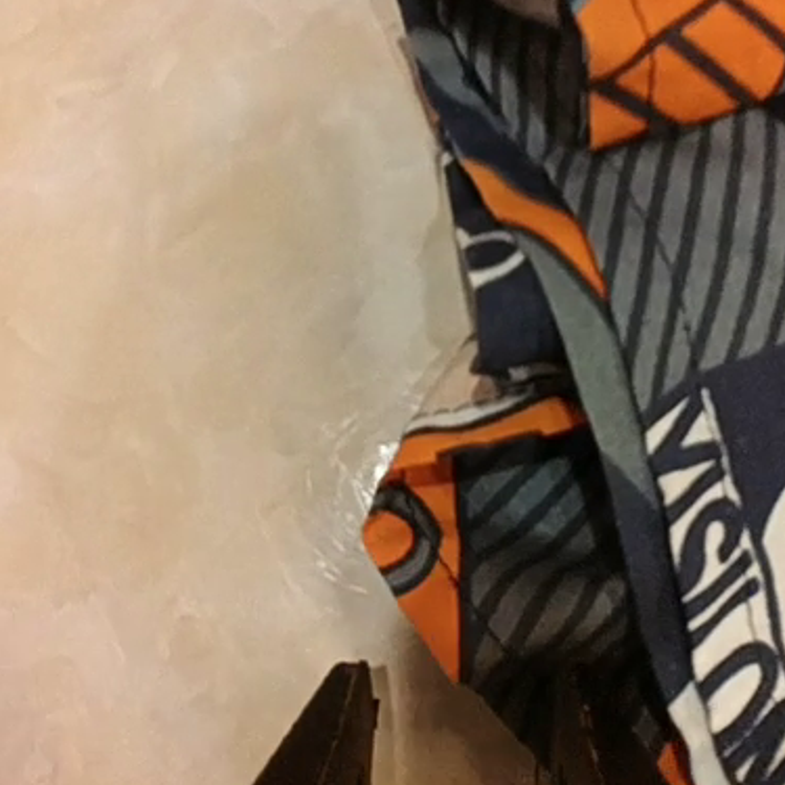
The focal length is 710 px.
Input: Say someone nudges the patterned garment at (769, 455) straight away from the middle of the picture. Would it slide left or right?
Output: right
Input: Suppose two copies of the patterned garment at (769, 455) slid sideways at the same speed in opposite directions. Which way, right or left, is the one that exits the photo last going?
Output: left
